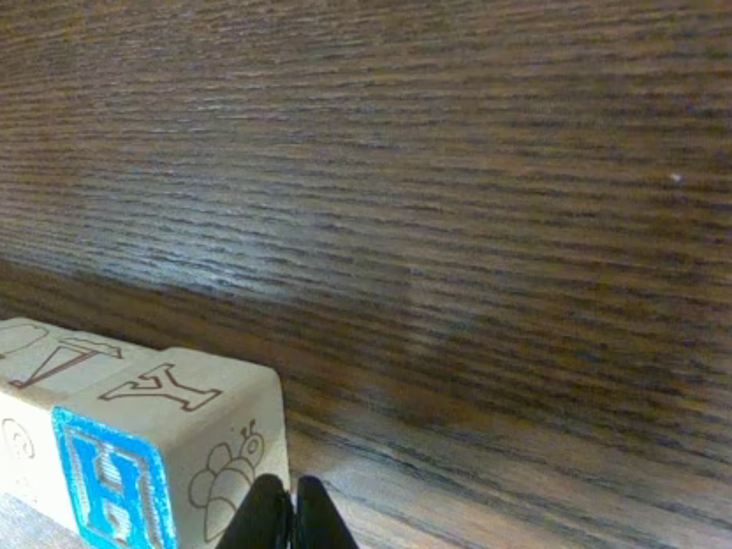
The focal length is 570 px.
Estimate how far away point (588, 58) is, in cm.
6.7
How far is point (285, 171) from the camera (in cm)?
9.6
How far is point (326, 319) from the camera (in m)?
0.10
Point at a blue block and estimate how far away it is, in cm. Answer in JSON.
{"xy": [120, 498], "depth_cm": 9.9}
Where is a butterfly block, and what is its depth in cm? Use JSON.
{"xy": [171, 430], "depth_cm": 9.3}
